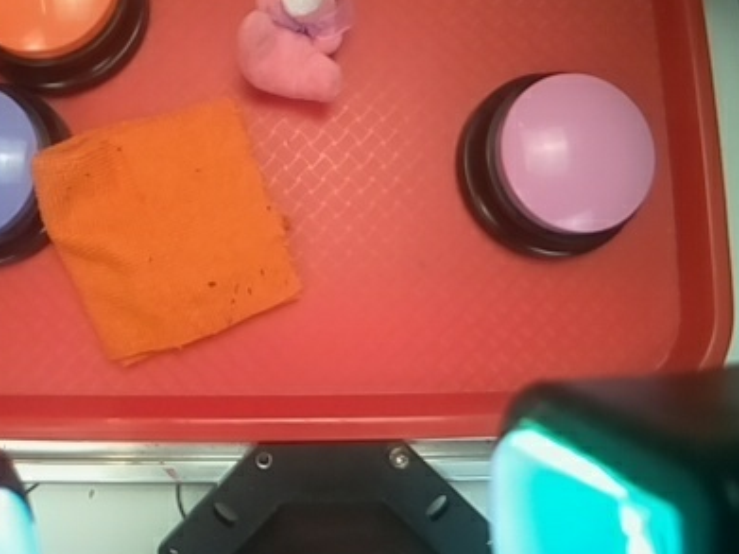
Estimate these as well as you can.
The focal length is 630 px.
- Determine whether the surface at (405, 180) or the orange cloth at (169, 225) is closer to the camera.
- The orange cloth at (169, 225).
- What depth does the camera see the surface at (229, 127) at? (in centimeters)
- ~26.5 cm.
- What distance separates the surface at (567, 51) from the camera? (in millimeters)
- ~320 mm.
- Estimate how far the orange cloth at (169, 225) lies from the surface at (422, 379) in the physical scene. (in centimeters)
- ~13.5 cm.
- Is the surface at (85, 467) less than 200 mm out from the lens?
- No.
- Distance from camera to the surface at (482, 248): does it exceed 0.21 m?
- Yes.
